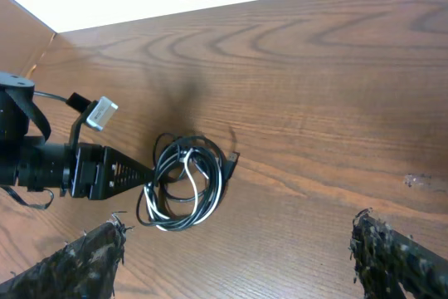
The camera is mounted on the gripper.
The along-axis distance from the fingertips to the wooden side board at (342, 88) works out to 29 cm.
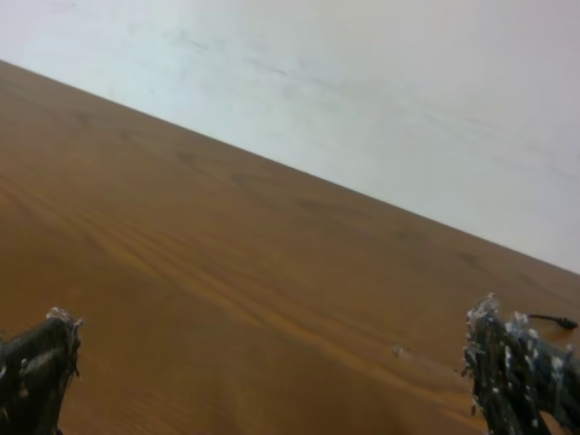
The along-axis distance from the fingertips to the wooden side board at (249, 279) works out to 25 cm.
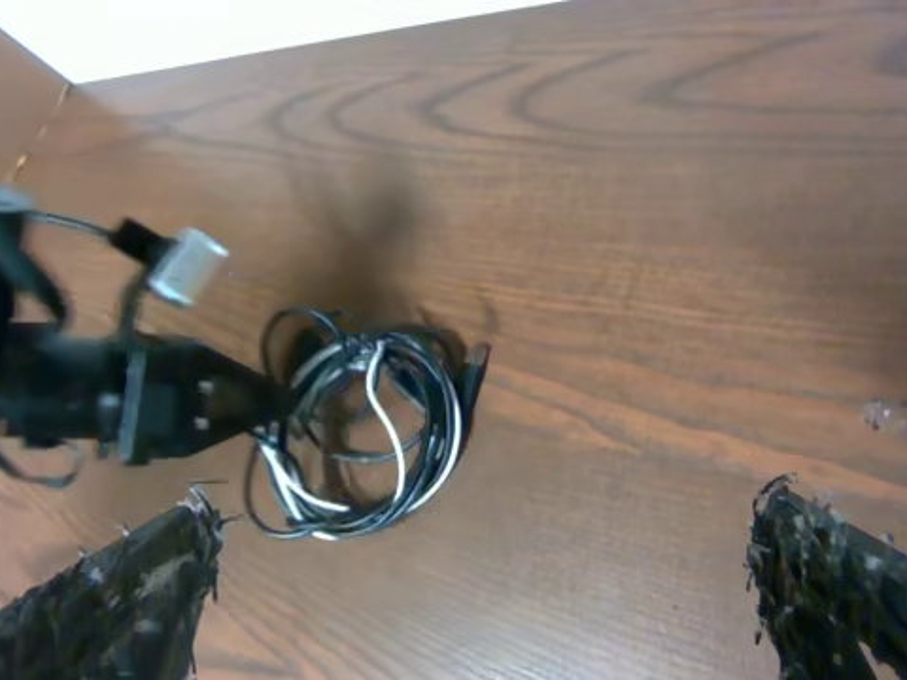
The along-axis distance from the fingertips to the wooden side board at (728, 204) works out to 29 cm.
